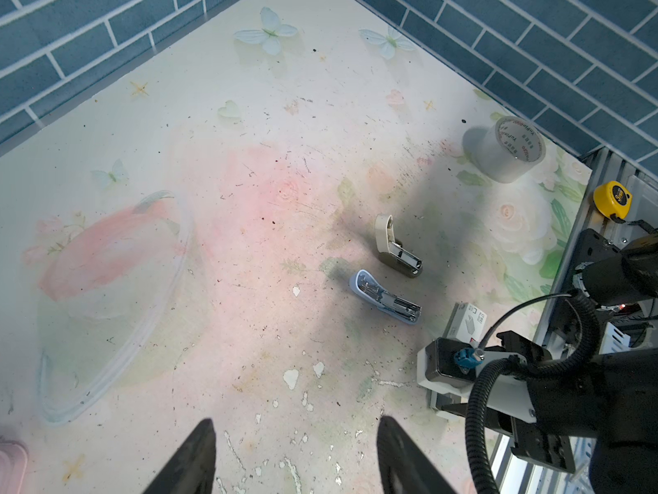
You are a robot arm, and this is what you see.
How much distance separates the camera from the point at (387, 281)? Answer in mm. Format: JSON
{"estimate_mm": 398}
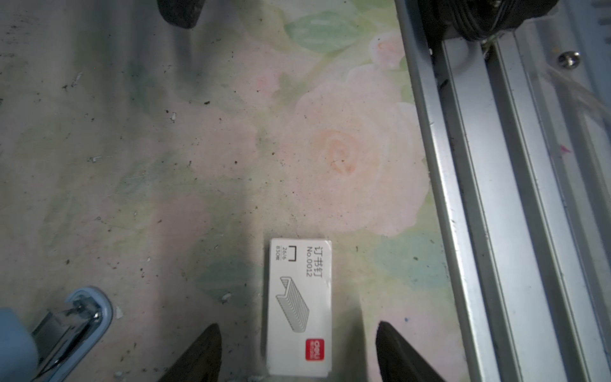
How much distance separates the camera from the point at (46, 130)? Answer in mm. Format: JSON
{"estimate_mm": 144}
